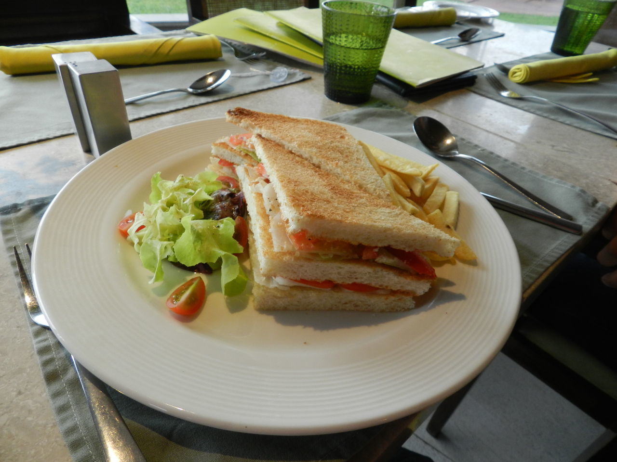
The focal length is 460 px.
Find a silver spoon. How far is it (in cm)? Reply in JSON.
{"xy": [450, 151], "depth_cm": 39.4}
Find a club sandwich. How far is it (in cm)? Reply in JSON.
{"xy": [328, 231], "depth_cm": 25.9}
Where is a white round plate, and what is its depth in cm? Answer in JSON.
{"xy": [247, 340], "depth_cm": 24.0}
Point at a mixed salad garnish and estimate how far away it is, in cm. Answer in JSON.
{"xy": [192, 229], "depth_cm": 27.6}
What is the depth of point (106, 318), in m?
0.221
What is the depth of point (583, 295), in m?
0.379
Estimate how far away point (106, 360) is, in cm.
19.9
